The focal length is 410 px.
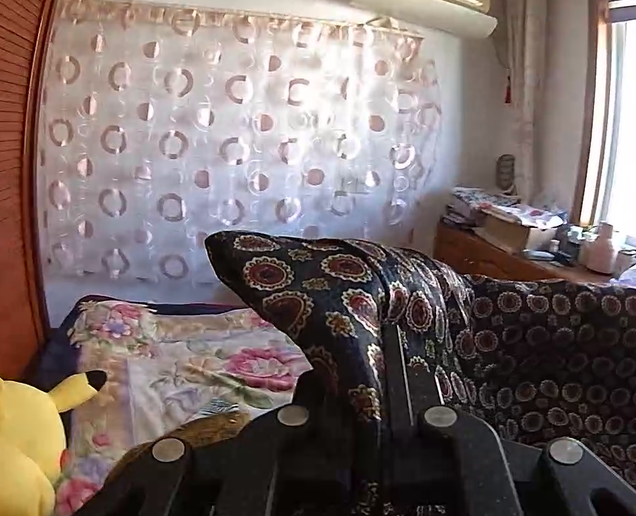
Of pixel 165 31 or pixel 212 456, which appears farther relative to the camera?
pixel 165 31

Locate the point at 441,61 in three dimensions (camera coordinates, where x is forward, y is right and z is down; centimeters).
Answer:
(212.3, 71.4, -117.2)

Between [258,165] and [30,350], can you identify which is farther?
[258,165]

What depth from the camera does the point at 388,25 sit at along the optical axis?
1.983 m

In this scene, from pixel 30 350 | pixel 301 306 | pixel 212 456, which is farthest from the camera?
pixel 30 350

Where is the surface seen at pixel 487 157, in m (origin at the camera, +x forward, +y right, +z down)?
(2.398, 1.090, -0.652)

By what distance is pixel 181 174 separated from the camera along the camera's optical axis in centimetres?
194.7

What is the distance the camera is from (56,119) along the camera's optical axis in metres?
1.673

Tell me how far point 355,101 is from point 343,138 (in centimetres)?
21.3

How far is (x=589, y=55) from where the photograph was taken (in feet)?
5.234

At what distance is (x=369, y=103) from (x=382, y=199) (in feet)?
1.805

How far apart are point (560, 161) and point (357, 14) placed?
140.6 cm

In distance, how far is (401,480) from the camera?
0.069 metres

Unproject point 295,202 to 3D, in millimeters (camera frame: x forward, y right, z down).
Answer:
(2162, -120, -296)

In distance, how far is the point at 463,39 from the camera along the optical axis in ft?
6.936

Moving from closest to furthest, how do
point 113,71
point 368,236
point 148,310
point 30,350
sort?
1. point 30,350
2. point 148,310
3. point 113,71
4. point 368,236

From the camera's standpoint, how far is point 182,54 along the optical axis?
1765mm

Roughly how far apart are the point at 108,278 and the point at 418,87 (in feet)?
6.651

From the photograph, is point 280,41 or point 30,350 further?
point 280,41

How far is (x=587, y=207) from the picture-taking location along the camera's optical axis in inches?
70.43

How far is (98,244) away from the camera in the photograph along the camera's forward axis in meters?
1.921

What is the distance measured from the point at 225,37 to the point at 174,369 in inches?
62.36

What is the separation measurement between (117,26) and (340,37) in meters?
1.190
